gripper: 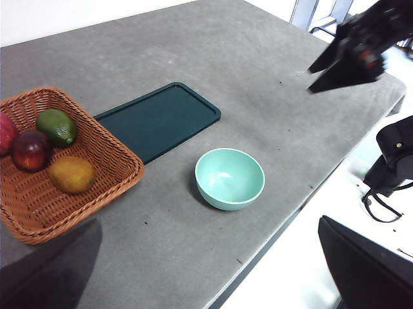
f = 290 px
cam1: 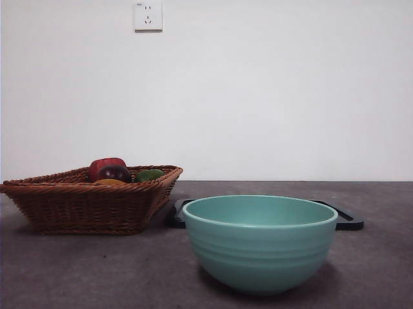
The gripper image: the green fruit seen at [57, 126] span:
2.9 in
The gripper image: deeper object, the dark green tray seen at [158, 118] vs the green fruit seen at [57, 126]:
The dark green tray
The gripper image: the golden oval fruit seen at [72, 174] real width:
2.7 in
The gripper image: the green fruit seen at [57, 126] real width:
1.9 in
